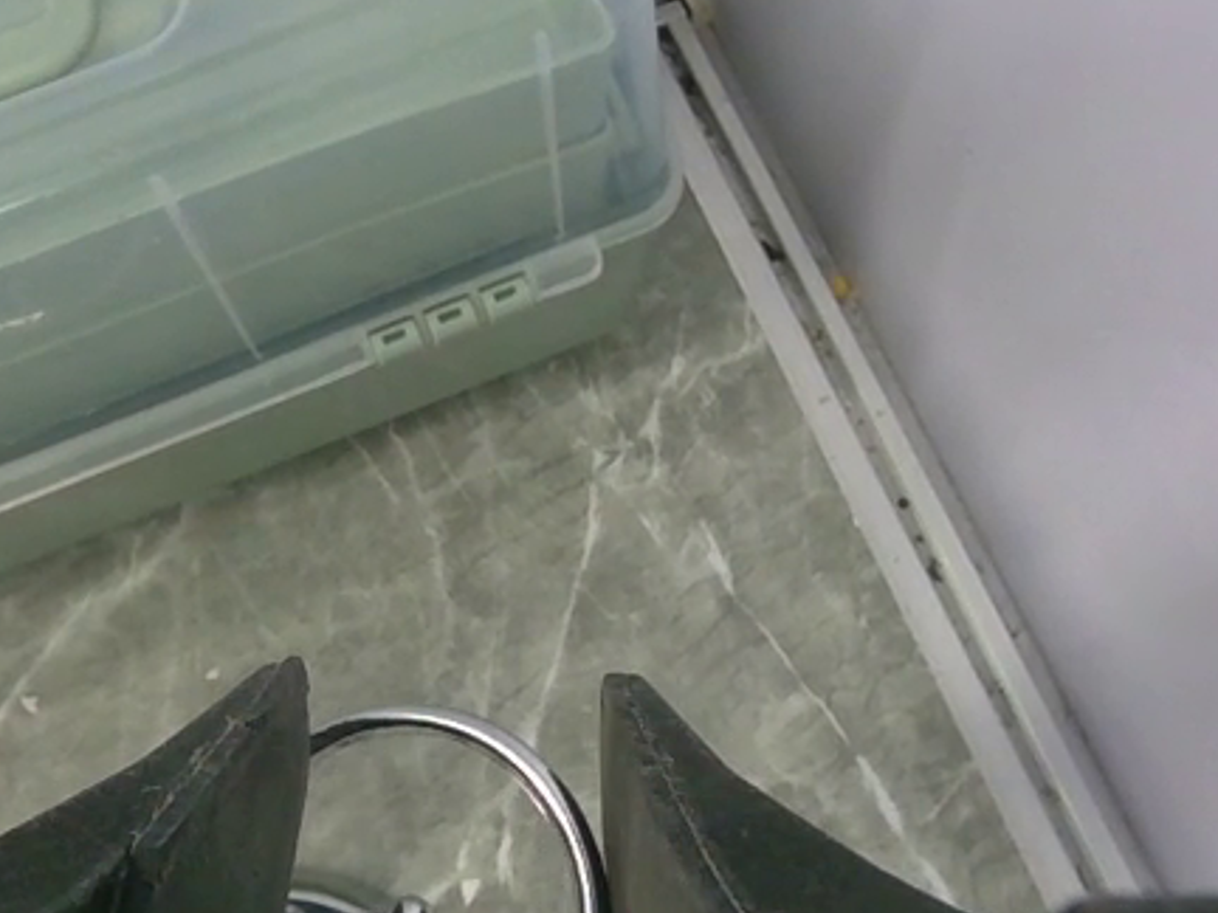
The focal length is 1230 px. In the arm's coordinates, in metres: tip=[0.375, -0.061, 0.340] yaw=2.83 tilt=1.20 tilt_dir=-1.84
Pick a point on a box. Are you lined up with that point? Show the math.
Box: pixel (63, 136)
Spot straight below the gripper: (583, 870)
Offset right in the picture ~ -0.125 m
Offset up in the picture ~ 0.179 m
Picture right, in the arm's axes = (cos(yaw), sin(yaw)) = (cos(2.83), sin(2.83)) = (-0.952, 0.307)
Picture up, in the arm's axes = (-sin(yaw), cos(yaw)) = (-0.307, -0.952)
Move = offset right * picture right + offset up * picture up = -0.125 * (-0.952, 0.307) + 0.179 * (-0.307, -0.952) = (0.064, -0.209) m
Target = tip + move = (0.375, -0.061) + (0.064, -0.209) = (0.439, -0.270) m
Length of the move = sqrt(0.064**2 + (-0.209)**2) = 0.219 m
Lined up (within 0.02 m)? 0.219 >= 0.02, so no
